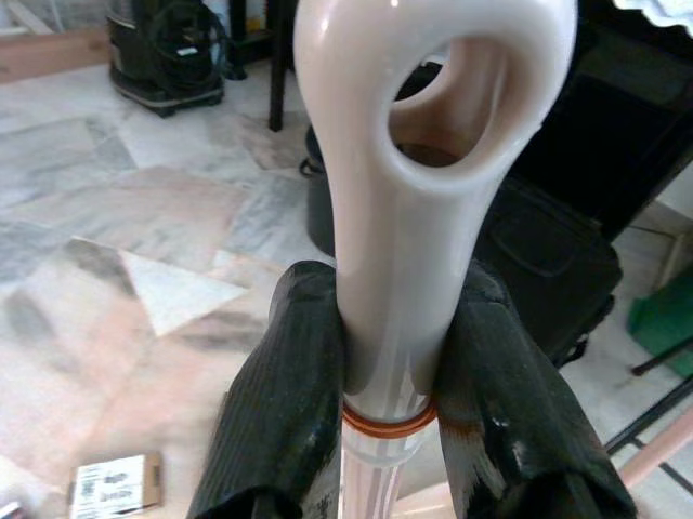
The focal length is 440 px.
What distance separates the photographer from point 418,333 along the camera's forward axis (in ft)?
0.240

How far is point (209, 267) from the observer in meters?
1.042

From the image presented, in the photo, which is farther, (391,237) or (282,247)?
(282,247)

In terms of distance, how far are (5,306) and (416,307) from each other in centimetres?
109.5

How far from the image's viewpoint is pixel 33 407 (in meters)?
0.782

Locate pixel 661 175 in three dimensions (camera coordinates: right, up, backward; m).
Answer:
(0.693, 0.185, -0.989)

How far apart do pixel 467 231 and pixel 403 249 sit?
0.035 feet

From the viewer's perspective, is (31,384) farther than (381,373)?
Yes

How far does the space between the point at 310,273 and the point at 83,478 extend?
806mm

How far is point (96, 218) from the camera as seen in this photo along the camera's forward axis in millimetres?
1071

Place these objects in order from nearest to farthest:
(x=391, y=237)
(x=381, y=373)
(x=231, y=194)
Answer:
1. (x=391, y=237)
2. (x=381, y=373)
3. (x=231, y=194)

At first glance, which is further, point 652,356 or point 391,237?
point 652,356

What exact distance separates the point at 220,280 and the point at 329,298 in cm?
99.2

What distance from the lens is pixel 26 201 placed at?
3.499 ft

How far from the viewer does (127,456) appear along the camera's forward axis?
29.78 inches

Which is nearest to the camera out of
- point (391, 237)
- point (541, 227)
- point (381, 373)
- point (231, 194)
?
point (391, 237)

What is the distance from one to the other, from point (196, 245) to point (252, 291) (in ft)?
0.628

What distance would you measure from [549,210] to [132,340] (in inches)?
38.12

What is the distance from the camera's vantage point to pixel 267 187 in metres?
1.258

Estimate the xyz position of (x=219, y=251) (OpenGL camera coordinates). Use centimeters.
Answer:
(-32.8, 1.6, -107.8)

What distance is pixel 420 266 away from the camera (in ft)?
0.206

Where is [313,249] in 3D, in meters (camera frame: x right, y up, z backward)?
(-0.102, 0.022, -1.138)

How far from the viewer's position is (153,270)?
100.6 cm
